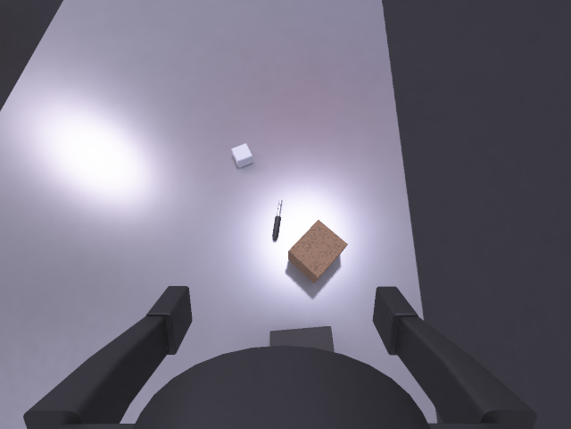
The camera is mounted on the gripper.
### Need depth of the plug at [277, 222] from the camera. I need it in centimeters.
41.7

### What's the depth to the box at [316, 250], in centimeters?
35.1

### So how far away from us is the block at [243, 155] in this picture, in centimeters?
45.0

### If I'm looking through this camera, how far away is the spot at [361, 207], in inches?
17.2

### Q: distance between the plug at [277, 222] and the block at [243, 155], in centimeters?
13.2

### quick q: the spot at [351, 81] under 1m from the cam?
yes

